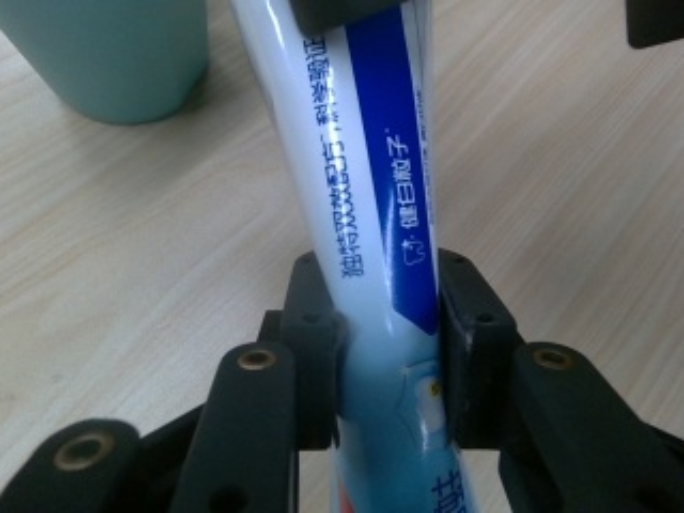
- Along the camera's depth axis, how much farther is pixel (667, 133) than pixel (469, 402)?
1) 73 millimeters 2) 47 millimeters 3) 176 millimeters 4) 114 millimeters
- 3)
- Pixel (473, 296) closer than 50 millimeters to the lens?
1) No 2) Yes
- 1)
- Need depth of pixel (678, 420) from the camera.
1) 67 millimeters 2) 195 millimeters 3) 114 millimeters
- 2)
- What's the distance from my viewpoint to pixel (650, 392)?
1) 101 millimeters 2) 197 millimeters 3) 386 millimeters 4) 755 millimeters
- 2)
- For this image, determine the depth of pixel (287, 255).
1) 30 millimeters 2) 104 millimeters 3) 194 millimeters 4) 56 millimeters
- 3)
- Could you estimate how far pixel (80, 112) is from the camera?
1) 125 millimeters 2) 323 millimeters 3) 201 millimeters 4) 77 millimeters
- 3)
